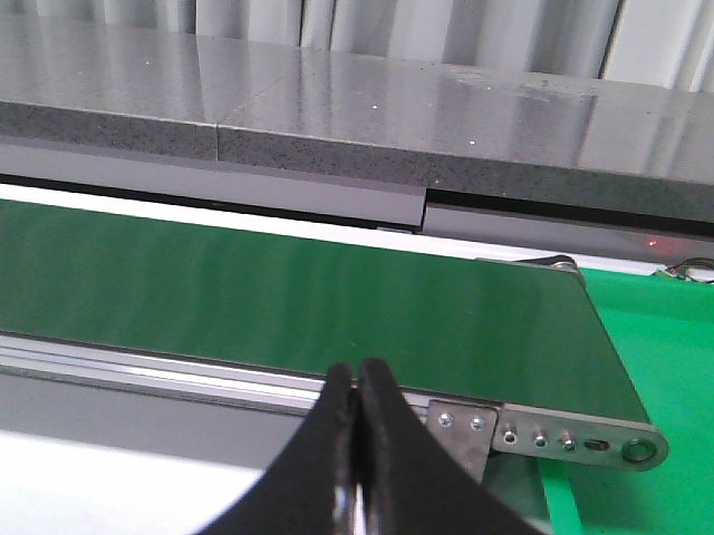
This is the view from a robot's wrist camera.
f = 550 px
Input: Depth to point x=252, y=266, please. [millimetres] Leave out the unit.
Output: 368
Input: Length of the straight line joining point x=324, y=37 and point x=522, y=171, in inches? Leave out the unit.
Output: 26.9
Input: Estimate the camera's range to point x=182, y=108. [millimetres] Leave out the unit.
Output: 601
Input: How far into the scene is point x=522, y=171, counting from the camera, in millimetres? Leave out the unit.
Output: 549
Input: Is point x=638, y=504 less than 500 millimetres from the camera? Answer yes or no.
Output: yes
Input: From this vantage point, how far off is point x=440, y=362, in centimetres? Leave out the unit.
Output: 29.7
